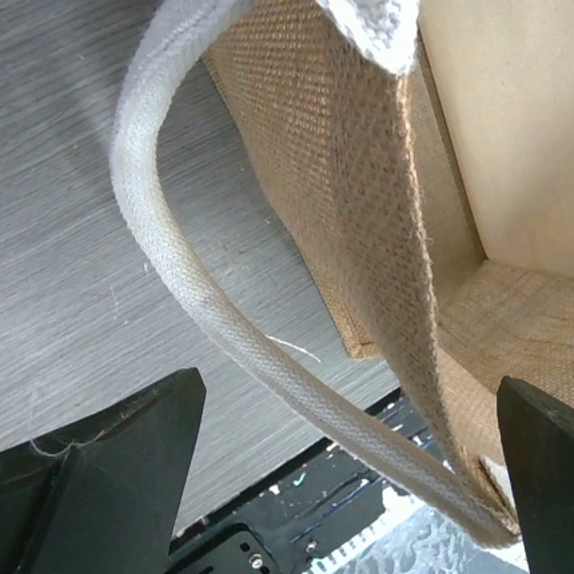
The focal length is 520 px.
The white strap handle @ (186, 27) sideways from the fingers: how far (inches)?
left 1.1

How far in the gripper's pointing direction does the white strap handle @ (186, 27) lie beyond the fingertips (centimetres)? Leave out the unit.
1.2

